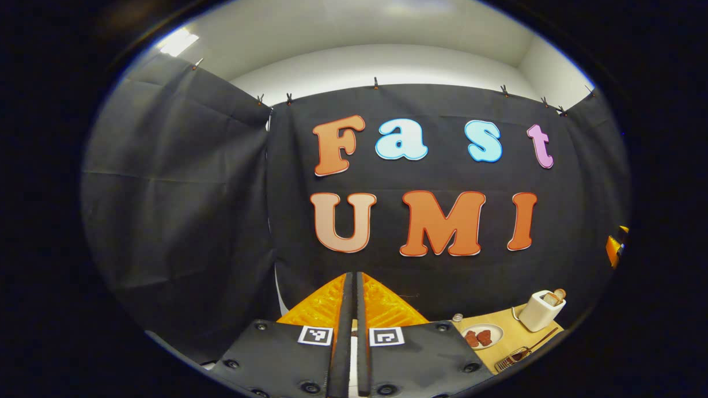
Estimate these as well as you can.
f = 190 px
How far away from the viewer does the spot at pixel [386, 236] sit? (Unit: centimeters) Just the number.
75.2
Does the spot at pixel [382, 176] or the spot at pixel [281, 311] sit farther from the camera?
spot at pixel [281, 311]
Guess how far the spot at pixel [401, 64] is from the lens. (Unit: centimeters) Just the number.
101.1
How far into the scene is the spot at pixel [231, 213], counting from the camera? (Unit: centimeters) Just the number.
72.2
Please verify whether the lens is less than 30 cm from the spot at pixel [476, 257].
No.
